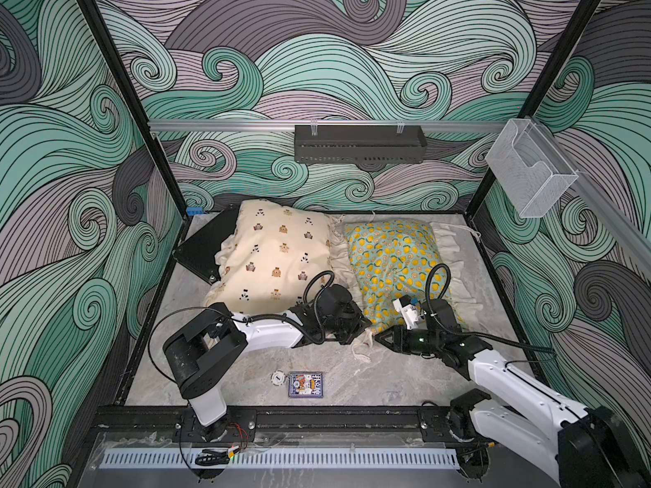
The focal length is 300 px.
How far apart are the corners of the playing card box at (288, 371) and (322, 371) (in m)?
0.09
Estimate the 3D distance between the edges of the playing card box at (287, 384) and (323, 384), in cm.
9.5
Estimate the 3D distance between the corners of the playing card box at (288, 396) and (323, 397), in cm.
9.2
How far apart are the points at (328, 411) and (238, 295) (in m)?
0.39
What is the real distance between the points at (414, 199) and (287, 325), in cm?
86.3
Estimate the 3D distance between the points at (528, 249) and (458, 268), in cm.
21.4
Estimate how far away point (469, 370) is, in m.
0.59
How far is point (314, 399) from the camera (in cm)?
78.6
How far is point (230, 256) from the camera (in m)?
0.94
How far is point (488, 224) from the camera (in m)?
1.17
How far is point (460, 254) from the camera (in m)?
1.09
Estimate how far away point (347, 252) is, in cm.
104.4
